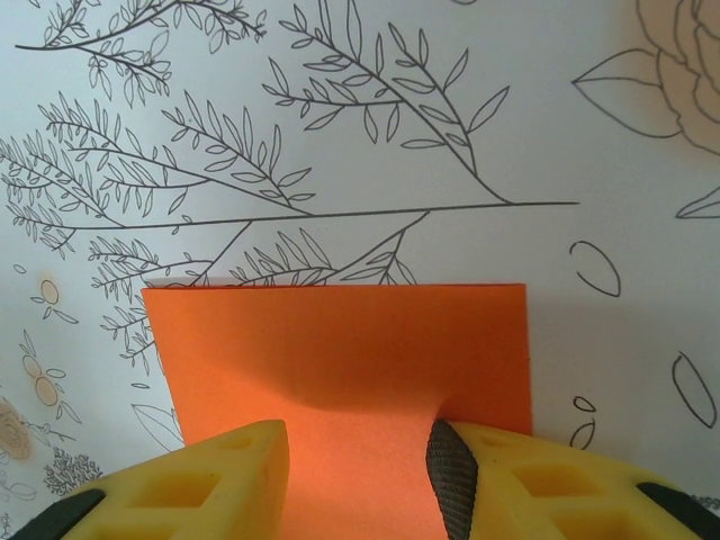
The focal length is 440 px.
| viewer distance to pixel (x=35, y=305) | 0.14 metres |
| pixel (x=135, y=294) distance from lens | 0.12 metres |
| pixel (x=401, y=491) rearward offset from pixel (x=587, y=105) | 0.03 metres |
| range to pixel (x=531, y=299) | 0.08 metres |
| pixel (x=173, y=455) distance from viewpoint | 0.07 metres |
| Euclidean distance pixel (x=401, y=491) to pixel (x=587, y=105) | 0.09 metres |
